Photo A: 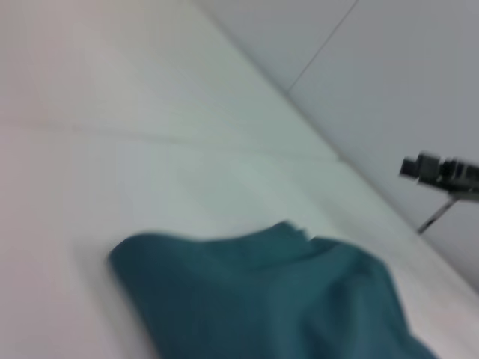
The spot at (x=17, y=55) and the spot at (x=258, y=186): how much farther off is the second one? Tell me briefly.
About 5 inches.

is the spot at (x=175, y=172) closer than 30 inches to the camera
yes

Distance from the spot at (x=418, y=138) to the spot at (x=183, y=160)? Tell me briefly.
19 inches

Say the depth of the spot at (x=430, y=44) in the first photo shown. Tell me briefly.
Roughly 31 inches from the viewpoint.

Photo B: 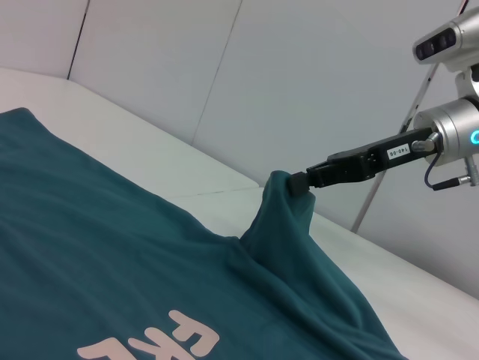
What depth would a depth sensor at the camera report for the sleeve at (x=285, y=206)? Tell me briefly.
It's roughly 19 inches from the lens.

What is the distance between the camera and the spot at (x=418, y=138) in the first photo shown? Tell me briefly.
Estimated at 32 inches.

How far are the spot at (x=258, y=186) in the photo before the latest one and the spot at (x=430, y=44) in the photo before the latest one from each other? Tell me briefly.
Just about 18 inches.

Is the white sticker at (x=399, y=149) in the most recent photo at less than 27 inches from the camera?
yes

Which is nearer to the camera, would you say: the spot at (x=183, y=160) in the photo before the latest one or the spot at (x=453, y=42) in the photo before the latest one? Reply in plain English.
The spot at (x=183, y=160) in the photo before the latest one, by the look of it.

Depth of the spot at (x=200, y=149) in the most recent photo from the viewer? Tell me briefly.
Depth: 38 inches.

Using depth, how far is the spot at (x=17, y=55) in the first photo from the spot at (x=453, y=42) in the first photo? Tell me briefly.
Approximately 27 inches.

